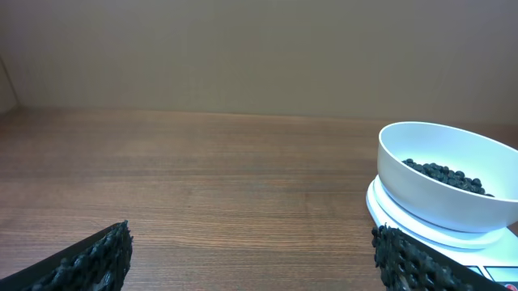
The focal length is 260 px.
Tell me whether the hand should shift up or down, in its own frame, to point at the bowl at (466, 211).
down

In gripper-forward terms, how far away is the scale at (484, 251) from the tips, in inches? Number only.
5.1

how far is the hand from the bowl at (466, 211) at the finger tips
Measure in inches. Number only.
9.7

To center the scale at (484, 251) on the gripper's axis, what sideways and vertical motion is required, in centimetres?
right by 24.0 / down by 15.1

